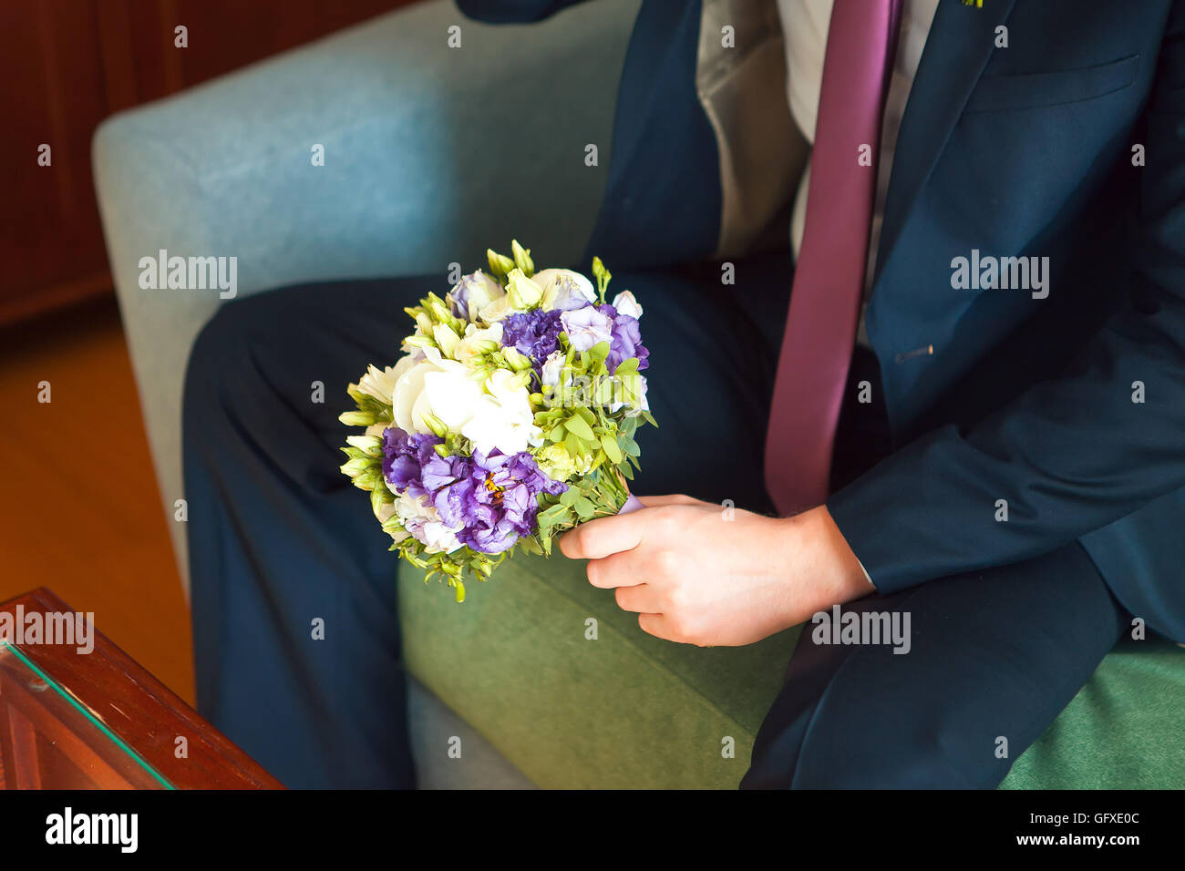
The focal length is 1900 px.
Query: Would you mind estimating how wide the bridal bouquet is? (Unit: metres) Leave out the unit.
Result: 0.174
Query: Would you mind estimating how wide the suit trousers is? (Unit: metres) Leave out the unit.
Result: 0.357
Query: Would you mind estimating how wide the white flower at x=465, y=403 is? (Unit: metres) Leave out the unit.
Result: 0.074
